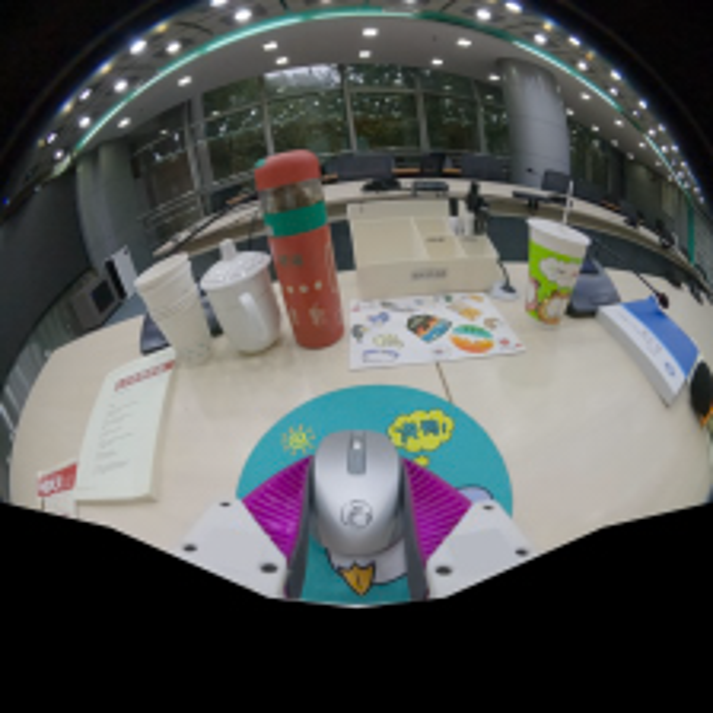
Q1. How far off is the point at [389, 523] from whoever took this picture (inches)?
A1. approximately 4.9 in

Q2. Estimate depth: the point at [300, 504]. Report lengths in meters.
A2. approximately 0.102 m

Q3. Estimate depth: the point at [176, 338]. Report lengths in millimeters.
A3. approximately 303 mm

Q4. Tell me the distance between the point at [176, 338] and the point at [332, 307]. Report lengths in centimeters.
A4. approximately 20.7 cm

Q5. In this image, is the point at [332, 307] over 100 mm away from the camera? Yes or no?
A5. yes

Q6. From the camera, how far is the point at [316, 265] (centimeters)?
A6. approximately 26.9 cm

